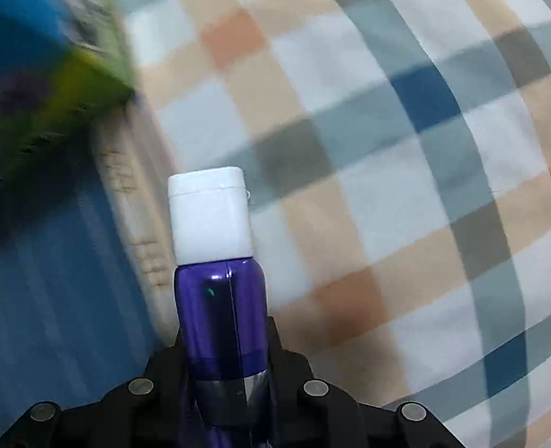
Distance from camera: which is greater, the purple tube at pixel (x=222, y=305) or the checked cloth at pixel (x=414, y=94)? I'd go with the checked cloth.
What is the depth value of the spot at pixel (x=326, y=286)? About 18.5 cm.
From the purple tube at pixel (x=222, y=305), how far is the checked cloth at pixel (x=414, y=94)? Best guess: 16.6 cm.
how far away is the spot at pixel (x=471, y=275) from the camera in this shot 17.3 cm, roughly.
